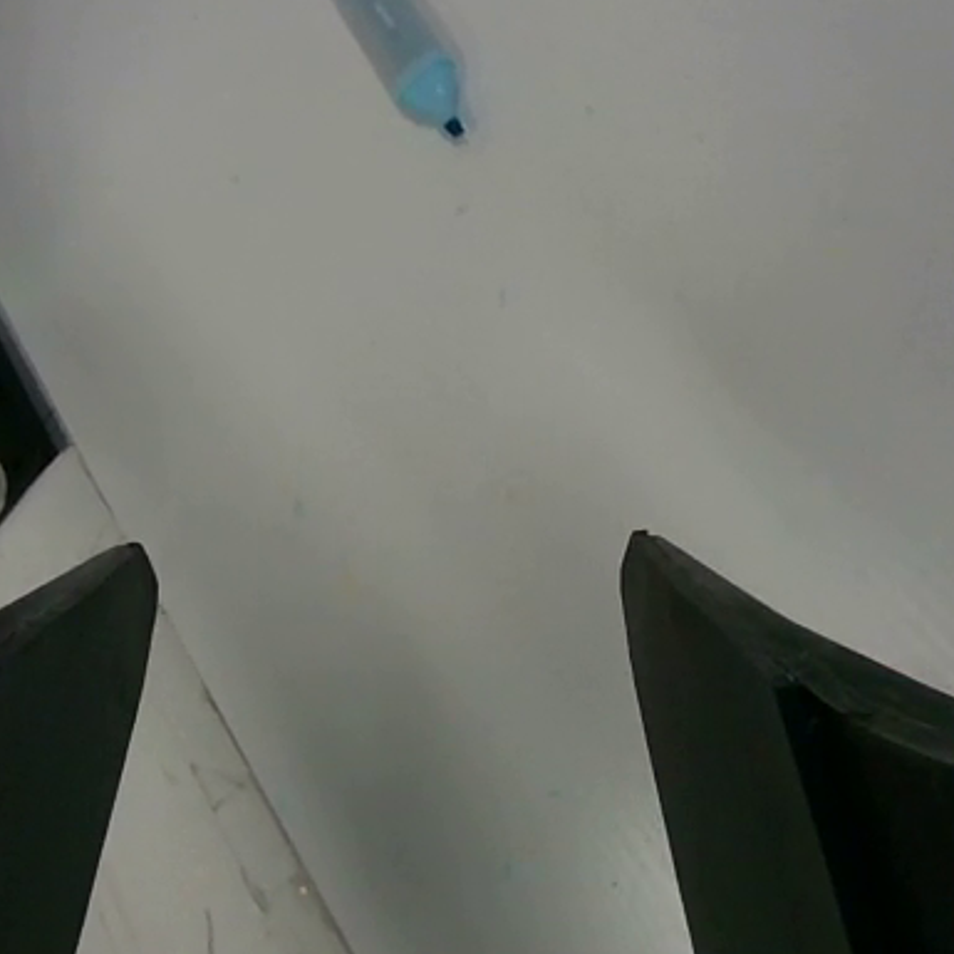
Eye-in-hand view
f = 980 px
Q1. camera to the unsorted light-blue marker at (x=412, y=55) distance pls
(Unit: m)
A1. 0.33 meters

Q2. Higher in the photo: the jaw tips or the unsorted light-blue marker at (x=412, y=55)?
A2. the unsorted light-blue marker at (x=412, y=55)

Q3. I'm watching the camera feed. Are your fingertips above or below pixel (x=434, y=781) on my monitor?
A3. above

